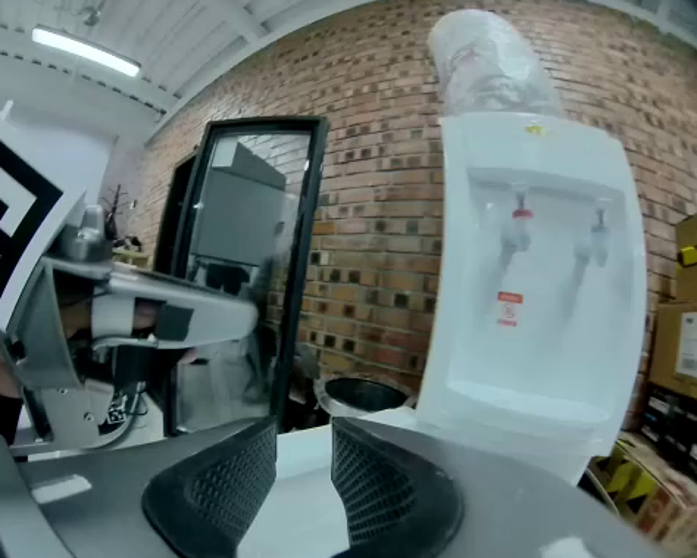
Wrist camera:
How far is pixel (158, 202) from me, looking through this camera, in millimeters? Roughly 1507 millimeters from the viewpoint.
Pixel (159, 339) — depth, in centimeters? Around 7.9 centimeters.
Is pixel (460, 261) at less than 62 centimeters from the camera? Yes
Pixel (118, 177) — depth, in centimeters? It's about 178.6 centimeters away.
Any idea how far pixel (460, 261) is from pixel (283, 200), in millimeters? About 457 millimeters apart.
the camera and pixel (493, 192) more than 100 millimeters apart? Yes
